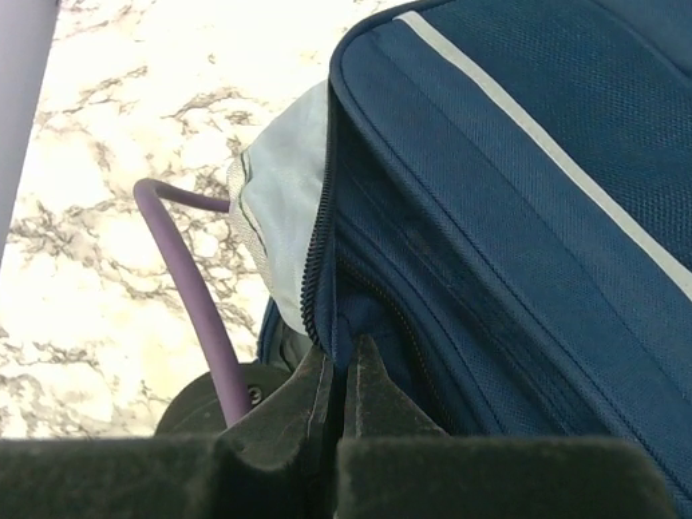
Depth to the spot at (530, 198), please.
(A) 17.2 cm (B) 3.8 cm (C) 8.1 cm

A

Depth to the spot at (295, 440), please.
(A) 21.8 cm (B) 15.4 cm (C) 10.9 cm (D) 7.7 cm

D

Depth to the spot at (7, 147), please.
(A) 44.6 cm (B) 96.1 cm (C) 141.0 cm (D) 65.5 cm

D

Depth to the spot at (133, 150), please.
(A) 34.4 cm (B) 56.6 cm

B

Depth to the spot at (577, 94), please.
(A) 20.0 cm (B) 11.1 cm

A

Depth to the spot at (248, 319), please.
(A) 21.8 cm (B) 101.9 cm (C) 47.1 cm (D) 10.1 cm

C

